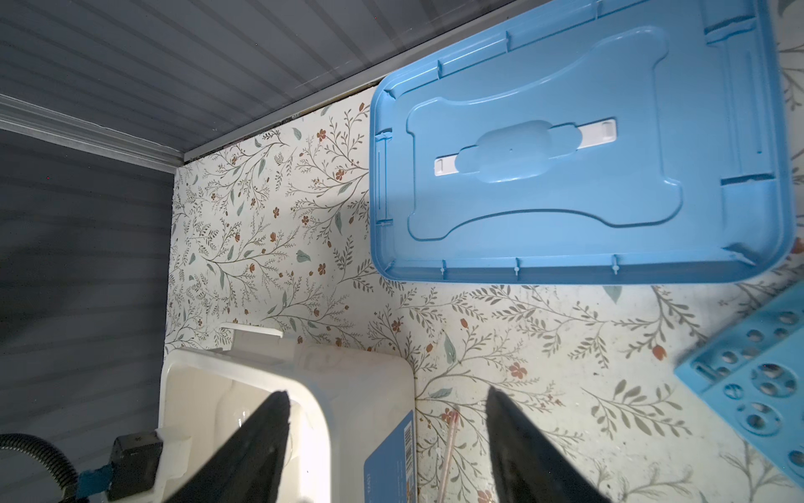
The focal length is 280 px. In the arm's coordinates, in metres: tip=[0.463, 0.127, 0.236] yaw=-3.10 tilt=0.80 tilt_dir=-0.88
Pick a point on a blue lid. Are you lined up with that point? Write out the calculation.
Blue lid: pixel (579, 145)
Where the gripper would land, going straight down: (501, 327)
Error right in the image ≈ 0.078 m
Error up in the image ≈ 0.155 m
Image right, in the arm's axes = (cos(yaw), sin(yaw)) = (cos(-3.10), sin(-3.10)) = (-0.999, -0.042)
Image up, in the arm's axes = (-sin(yaw), cos(yaw)) = (0.042, -0.999)
Move = error right × image right + error up × image up = 0.078 × (-0.999, -0.042) + 0.155 × (0.042, -0.999) = (-0.071, -0.158) m
Target = tip + move = (0.463, 0.127) + (-0.071, -0.158) = (0.392, -0.031) m
Distance to move = √((-0.071)² + (-0.158)²) = 0.173 m
Lined up (within 0.02 m)? 0.173 ≥ 0.02, so no
